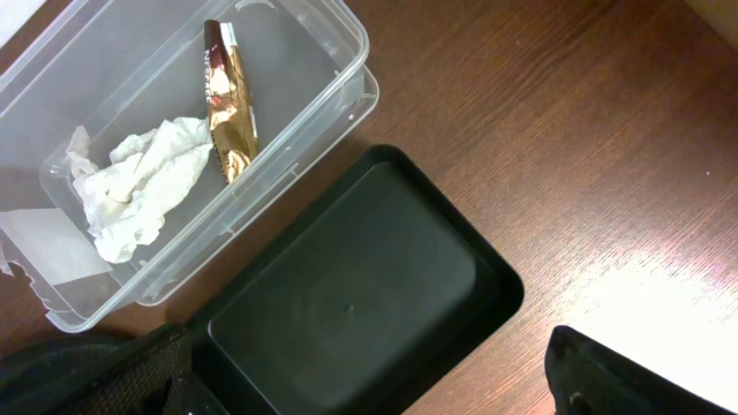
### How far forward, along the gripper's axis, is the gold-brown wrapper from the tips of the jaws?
approximately 0.27 m

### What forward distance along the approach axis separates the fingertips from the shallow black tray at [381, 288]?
approximately 0.22 m

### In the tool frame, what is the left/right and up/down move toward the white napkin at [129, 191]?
left by 0.22 m, then down by 0.06 m

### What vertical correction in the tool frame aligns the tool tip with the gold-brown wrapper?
up by 0.03 m

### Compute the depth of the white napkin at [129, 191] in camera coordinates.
approximately 0.34 m

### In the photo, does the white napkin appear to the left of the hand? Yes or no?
yes

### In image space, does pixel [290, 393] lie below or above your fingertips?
below

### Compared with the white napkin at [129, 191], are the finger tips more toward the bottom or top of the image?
bottom

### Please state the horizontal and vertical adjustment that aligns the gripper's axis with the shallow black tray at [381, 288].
right by 0.01 m, then down by 0.15 m

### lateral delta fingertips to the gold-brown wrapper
left by 0.12 m

